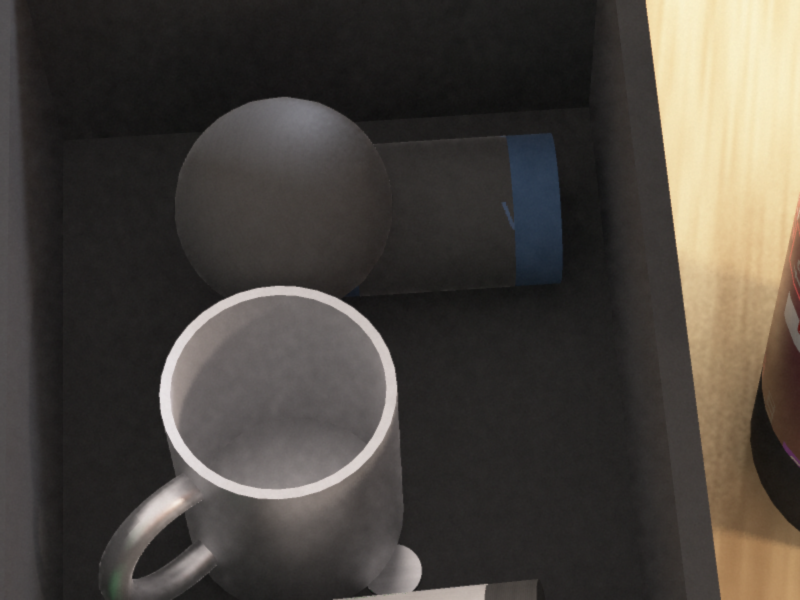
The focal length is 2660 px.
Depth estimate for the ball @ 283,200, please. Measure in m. 0.781 meters
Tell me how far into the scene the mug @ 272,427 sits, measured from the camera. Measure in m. 0.857 meters
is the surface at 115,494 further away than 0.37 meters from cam yes
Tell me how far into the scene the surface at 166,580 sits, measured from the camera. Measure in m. 0.808 meters
